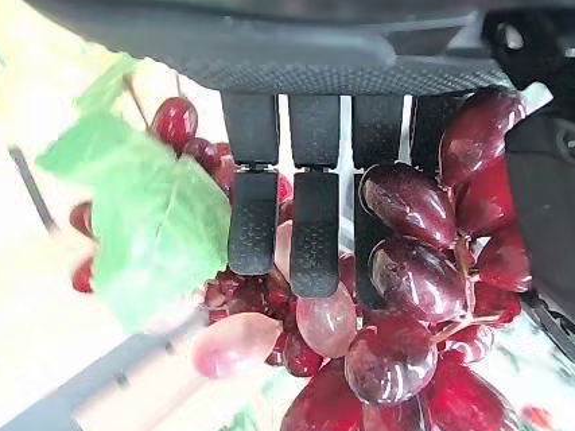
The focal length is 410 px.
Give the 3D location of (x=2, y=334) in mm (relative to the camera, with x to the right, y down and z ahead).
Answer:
(-184, 78, 293)

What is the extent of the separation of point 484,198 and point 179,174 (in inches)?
3.10

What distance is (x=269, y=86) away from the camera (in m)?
0.09

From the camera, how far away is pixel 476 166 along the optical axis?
8.6 centimetres

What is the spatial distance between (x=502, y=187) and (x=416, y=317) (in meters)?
0.03

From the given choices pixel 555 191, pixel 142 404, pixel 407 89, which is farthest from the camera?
pixel 142 404

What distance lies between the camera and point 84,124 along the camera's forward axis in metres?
0.12

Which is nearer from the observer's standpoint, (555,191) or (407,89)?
(555,191)

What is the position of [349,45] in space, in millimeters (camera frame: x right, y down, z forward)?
(10, -26, 62)

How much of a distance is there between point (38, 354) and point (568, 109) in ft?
1.06

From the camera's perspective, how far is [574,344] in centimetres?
7.3

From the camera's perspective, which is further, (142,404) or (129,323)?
(142,404)

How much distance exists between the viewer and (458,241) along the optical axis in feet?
0.30

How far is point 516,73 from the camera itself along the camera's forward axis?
0.06 metres

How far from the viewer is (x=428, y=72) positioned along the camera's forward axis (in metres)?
0.07

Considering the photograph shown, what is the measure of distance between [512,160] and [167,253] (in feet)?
0.28

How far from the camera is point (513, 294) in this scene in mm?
89
